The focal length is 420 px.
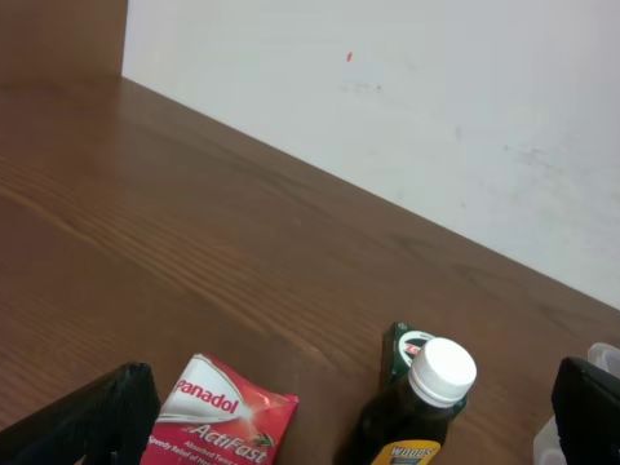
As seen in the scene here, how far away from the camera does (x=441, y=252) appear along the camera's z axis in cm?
53.8

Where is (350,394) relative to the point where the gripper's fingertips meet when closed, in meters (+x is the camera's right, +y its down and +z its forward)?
(0.023, 0.086, 0.214)

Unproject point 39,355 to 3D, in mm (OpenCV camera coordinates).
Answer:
(-164, 75, 268)

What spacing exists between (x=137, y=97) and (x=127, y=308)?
0.442m

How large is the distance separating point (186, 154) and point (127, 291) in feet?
0.863

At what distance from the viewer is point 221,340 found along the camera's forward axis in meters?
0.318

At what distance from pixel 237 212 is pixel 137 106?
0.279 metres

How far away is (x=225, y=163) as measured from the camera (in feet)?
1.836

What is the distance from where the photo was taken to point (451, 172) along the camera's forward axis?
56.8cm

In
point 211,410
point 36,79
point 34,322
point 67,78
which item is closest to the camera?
point 211,410

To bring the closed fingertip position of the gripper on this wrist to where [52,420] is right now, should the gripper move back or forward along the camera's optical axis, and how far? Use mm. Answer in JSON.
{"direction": "back", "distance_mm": 26}

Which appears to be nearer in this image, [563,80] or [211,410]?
[211,410]

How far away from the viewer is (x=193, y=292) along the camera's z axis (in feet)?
1.149

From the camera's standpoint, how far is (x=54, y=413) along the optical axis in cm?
7.1

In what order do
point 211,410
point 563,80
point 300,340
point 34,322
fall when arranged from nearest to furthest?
point 211,410 → point 34,322 → point 300,340 → point 563,80

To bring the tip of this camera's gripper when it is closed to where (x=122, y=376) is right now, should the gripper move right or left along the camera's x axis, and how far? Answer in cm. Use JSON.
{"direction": "left", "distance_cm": 4.5}

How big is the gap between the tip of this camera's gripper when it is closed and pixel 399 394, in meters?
0.135

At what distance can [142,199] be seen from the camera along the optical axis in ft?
1.435

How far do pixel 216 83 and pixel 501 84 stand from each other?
16.04 inches

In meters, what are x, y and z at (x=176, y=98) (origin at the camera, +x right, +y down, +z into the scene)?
(-0.210, -0.212, 0.683)

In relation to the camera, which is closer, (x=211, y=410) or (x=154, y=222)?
(x=211, y=410)

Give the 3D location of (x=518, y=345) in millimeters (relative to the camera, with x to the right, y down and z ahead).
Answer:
(217, 118, 418)

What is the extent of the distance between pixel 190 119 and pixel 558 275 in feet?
1.926

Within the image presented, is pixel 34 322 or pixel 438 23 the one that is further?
pixel 438 23

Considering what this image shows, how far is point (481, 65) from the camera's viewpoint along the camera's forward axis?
50.2cm

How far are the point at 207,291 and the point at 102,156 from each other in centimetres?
23.3

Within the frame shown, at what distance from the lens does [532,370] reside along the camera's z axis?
1.288 feet
